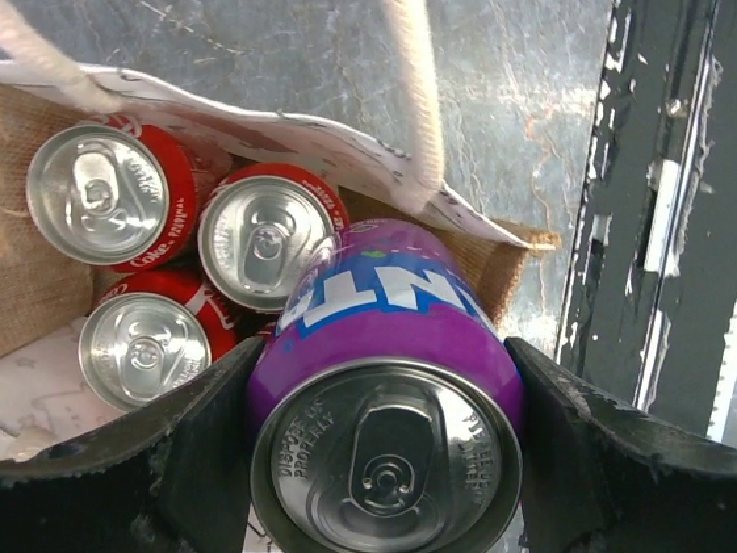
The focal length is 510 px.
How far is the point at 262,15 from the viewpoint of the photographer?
0.298 m

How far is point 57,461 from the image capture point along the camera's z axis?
0.223ft

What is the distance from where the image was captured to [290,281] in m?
0.208

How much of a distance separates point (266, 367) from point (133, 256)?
0.123 m

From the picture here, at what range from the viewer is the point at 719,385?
1.095 feet

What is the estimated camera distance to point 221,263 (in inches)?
8.12

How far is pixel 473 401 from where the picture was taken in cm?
9.6

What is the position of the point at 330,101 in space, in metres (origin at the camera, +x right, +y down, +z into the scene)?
(-0.022, -0.104, 0.306)

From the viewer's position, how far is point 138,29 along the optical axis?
0.982 feet

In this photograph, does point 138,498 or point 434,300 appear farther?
point 434,300

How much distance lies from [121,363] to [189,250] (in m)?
0.054

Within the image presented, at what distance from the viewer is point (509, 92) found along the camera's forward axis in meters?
0.305

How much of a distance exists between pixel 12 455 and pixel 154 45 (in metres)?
0.228

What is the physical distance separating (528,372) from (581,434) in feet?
0.106

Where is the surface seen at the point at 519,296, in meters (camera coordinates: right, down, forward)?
(0.098, 0.013, 0.327)

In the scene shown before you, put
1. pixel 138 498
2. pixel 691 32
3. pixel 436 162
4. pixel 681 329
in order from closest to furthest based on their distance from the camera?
pixel 138 498 < pixel 436 162 < pixel 691 32 < pixel 681 329

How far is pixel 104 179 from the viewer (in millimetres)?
200

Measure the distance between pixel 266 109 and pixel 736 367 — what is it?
1.148 ft

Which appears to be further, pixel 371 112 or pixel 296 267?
pixel 371 112

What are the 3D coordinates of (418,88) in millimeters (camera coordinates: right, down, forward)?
(12, -46, 125)

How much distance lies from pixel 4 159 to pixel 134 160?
0.142 ft

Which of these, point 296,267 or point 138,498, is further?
point 296,267

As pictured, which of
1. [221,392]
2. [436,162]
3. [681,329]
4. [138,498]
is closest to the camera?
[138,498]
